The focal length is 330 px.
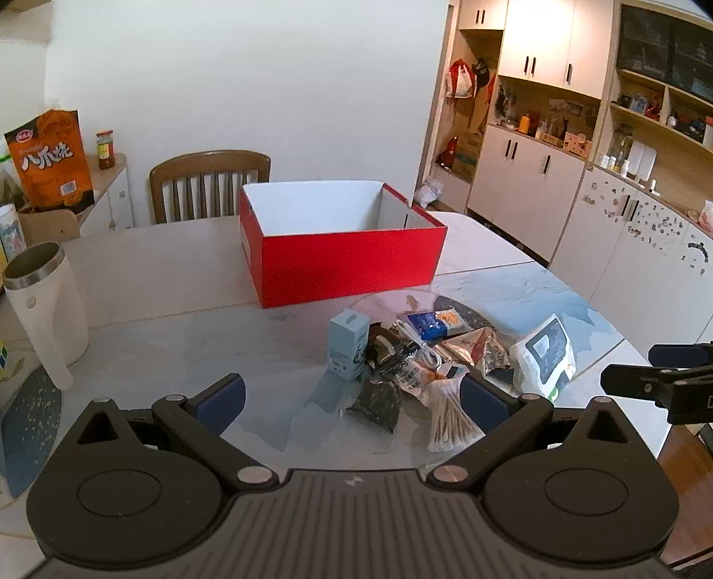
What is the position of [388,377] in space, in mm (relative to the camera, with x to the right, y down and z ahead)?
(41, 89, 359)

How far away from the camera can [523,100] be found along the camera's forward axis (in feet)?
7.219

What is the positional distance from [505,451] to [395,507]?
3.2cm

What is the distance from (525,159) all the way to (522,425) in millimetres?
2607

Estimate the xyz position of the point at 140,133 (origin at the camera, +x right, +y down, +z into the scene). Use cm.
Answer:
(-75.2, -58.3, 91.0)

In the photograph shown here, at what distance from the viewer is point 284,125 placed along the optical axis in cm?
113.6

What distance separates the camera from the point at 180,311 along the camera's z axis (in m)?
0.402

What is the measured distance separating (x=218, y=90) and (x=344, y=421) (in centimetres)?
116.6

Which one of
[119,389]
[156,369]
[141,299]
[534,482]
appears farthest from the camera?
[141,299]

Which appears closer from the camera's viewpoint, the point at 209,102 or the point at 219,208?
the point at 209,102

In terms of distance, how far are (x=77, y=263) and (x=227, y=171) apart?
75.5 cm

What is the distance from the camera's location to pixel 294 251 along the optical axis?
394 millimetres

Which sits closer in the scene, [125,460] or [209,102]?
[125,460]

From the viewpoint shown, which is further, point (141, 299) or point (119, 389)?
point (141, 299)

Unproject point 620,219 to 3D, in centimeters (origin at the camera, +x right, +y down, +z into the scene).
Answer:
(165.1, -47.6, 150.8)

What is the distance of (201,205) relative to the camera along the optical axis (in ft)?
3.686

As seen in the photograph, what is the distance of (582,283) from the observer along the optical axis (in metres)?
1.853

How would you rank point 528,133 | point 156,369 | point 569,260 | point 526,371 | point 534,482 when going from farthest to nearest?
point 528,133 → point 569,260 → point 526,371 → point 156,369 → point 534,482

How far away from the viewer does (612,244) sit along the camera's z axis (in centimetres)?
159.5

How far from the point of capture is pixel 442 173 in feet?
9.764

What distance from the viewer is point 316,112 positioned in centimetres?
115.5

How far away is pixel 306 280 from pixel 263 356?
117 millimetres

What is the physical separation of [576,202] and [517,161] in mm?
600
